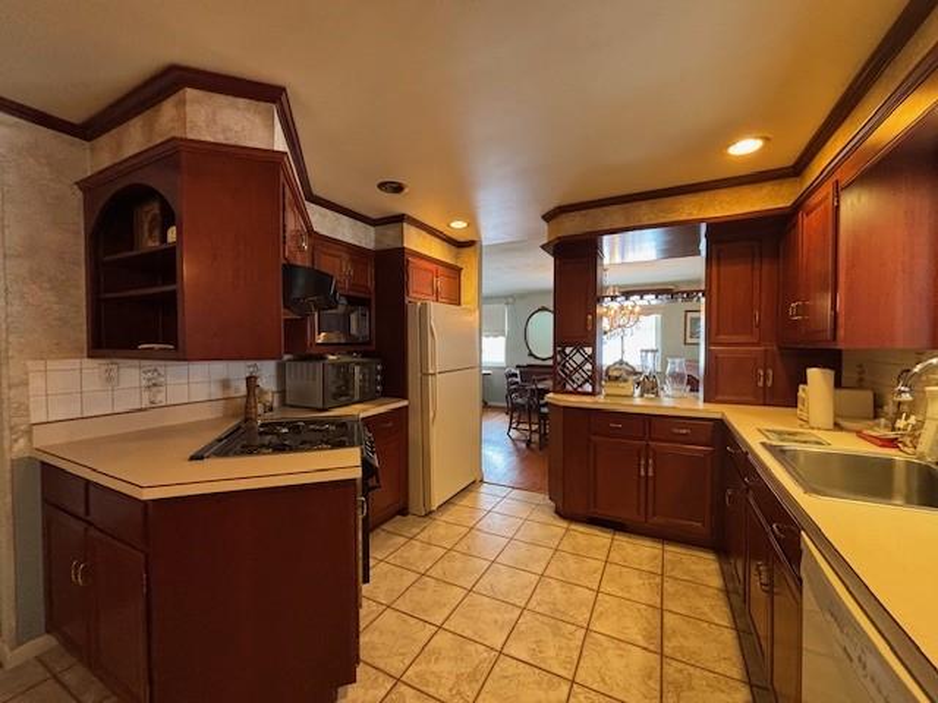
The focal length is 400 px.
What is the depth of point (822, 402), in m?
1.93
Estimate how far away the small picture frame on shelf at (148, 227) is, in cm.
183.9
